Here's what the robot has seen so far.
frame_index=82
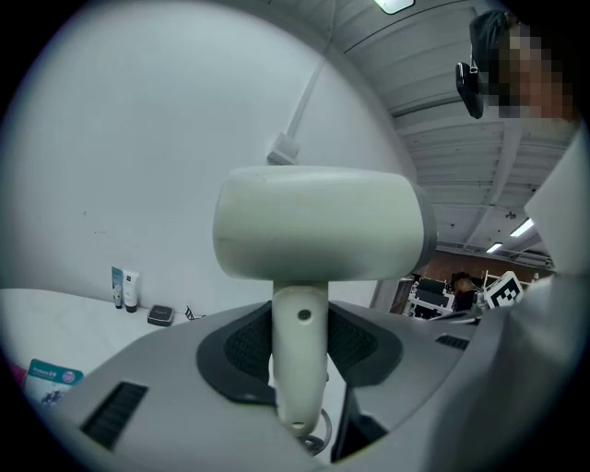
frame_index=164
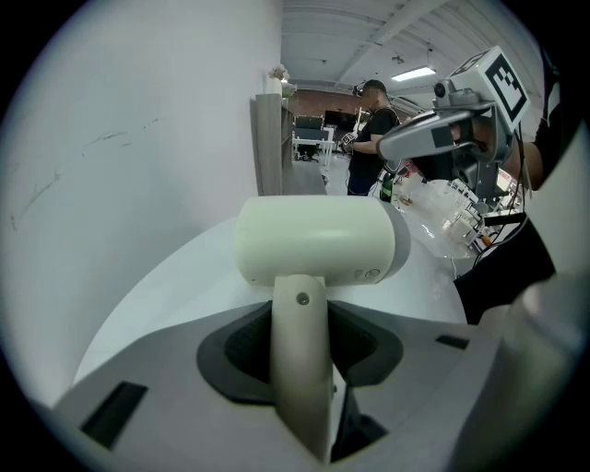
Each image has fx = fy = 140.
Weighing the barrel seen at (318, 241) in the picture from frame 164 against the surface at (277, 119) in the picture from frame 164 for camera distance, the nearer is the barrel seen at (318, 241) in the picture from frame 164.
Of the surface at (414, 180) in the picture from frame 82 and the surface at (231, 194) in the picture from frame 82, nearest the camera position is the surface at (231, 194) in the picture from frame 82.
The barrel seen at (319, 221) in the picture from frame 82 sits 2.5 inches from the camera.
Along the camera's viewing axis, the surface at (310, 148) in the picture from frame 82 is 19.4 inches out.
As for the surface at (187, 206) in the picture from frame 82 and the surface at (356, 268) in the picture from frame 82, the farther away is the surface at (187, 206) in the picture from frame 82.
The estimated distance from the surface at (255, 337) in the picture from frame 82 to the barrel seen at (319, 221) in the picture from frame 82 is 2.9 inches.
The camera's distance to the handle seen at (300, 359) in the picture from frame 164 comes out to 2.5 inches.
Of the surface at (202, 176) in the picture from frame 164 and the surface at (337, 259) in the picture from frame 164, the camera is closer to the surface at (337, 259) in the picture from frame 164.
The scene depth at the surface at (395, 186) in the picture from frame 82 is 2.7 inches.
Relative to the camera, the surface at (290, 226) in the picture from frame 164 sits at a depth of 3.4 inches.
